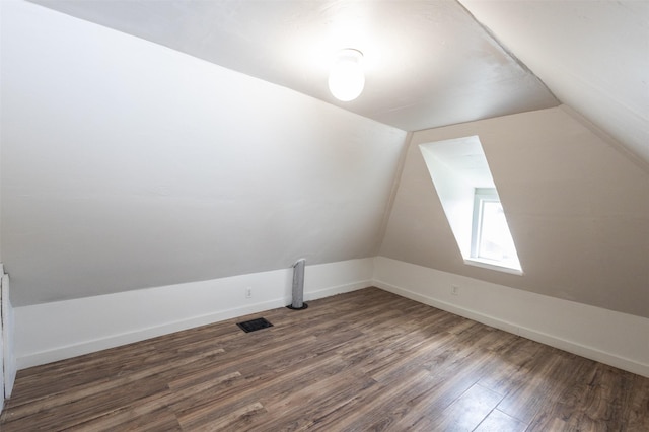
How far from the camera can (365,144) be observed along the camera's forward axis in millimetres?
2832

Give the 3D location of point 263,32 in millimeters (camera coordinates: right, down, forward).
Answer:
(-298, -889, 1432)

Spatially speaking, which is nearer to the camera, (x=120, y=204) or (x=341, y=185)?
(x=120, y=204)

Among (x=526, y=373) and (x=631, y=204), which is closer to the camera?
(x=631, y=204)

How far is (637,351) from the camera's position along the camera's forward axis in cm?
262

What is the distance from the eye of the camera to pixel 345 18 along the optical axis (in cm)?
129

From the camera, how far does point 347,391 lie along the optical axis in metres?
2.15

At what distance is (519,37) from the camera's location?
1176 mm

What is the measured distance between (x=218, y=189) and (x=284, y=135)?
68 cm

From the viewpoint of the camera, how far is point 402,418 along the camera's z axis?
6.30 ft

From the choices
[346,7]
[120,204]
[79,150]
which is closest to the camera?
[346,7]

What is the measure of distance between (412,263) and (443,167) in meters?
1.58

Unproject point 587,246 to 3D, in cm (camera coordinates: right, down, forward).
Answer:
(224, 26, 251)

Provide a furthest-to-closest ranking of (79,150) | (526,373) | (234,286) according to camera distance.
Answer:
(234,286)
(526,373)
(79,150)

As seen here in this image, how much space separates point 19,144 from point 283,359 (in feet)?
7.42

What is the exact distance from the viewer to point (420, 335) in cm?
318

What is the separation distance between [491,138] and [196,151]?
2.35 m

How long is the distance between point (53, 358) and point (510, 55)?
3.74 metres

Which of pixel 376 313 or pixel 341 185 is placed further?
pixel 376 313

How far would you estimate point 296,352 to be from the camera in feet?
8.77

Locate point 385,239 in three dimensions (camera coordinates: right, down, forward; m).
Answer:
(0.91, 0.35, 4.39)

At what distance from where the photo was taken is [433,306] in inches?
159

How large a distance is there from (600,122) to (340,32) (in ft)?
5.27
